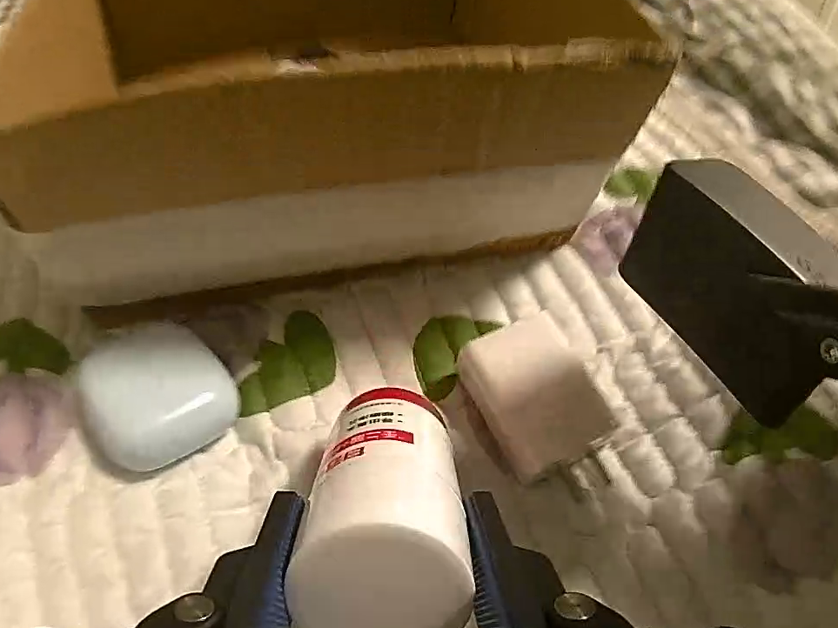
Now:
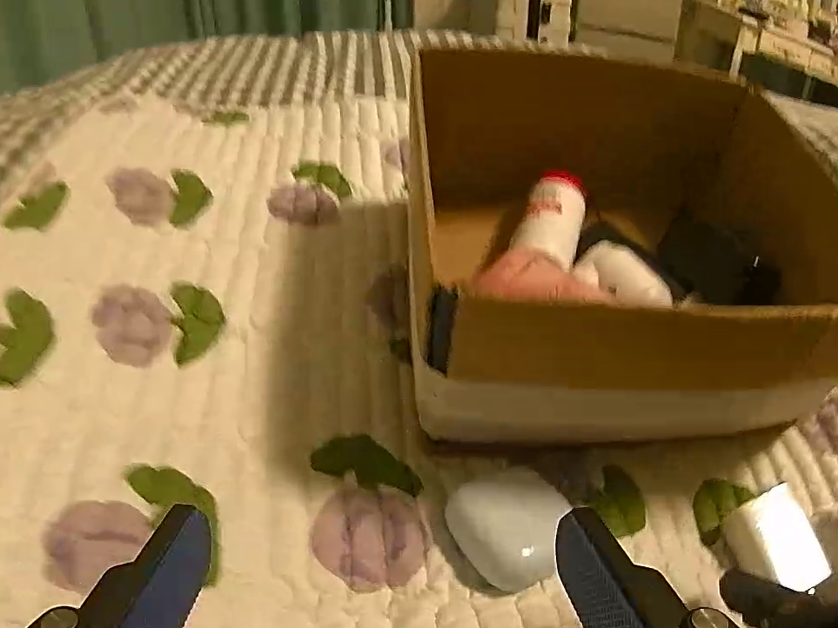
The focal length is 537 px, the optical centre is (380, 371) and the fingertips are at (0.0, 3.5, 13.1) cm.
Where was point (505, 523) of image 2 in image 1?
[124, 394]
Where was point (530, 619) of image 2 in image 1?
[166, 506]
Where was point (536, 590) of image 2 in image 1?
[183, 470]
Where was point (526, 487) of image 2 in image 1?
[156, 348]
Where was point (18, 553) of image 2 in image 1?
out of view
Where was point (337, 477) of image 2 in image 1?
out of view
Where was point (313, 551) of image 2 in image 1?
out of view
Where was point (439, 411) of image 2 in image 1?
[53, 275]
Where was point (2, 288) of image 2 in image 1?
out of view
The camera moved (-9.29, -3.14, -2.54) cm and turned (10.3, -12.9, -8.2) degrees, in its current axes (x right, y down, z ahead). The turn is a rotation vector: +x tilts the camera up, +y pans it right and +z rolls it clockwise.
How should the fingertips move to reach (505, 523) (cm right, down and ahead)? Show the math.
Match in image 1: (124, 394)
Lens distortion: too large to triangulate
Depth by eye ≈ 19.4 cm
Right of the camera ≈ 4.8 cm
Down from the camera ≈ 5.8 cm
Offset = (right, down, depth) − fingertips = (4.8, 5.8, 19.4) − (0.0, 3.5, 13.1) = (4.8, 2.3, 6.3) cm
Is that point where the fingertips would close? no
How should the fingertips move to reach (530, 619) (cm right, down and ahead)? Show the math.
Match in image 1: (166, 506)
Lens distortion: too large to triangulate
Depth by eye ≈ 18.1 cm
Right of the camera ≈ 5.7 cm
Down from the camera ≈ 9.4 cm
Offset = (right, down, depth) − fingertips = (5.7, 9.4, 18.1) − (0.0, 3.5, 13.1) = (5.7, 5.9, 5.0) cm
Is that point where the fingertips would close? no
